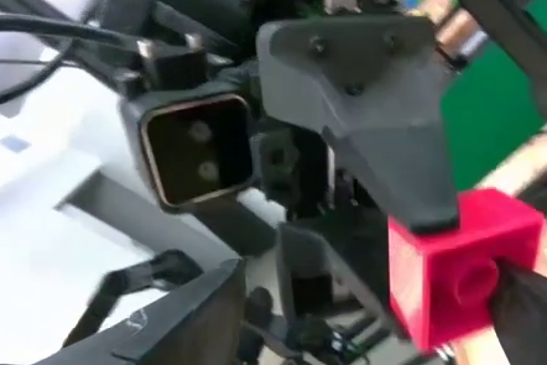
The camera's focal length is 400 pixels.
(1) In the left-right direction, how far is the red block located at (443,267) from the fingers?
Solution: Right by 15 mm
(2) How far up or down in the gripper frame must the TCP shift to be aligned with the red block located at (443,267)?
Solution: Up by 11 mm
